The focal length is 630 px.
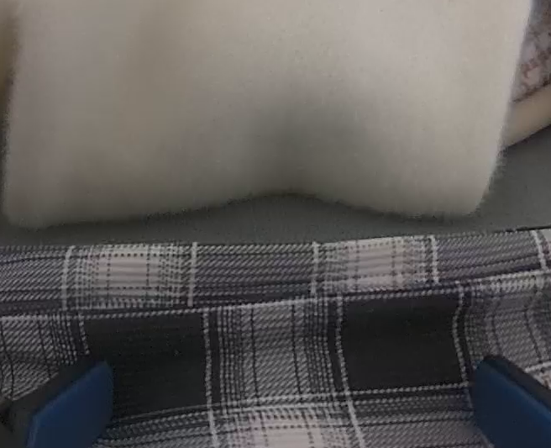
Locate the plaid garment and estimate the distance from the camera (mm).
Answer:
(288, 320), 140 mm

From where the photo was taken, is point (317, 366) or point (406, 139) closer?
point (317, 366)

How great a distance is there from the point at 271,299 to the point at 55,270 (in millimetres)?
52

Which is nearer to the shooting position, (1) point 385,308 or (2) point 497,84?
(1) point 385,308

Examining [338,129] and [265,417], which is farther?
[338,129]

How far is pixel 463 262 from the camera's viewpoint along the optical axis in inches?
5.80

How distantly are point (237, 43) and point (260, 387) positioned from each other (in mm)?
91

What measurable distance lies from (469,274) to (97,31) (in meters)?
0.11

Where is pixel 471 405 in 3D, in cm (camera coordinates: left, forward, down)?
(-4.1, 12.6, 3.9)

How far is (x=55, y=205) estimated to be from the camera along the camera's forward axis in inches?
7.18

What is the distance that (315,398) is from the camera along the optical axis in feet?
0.43

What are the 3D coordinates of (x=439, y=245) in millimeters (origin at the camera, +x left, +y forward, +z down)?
(-40, 151, 5)

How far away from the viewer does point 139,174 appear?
18.0 centimetres

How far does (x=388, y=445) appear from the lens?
0.401 ft

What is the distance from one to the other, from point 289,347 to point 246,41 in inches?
3.28

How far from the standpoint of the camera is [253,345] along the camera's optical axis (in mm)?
138

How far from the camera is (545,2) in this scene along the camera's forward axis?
22.3cm

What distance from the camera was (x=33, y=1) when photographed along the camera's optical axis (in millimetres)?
149
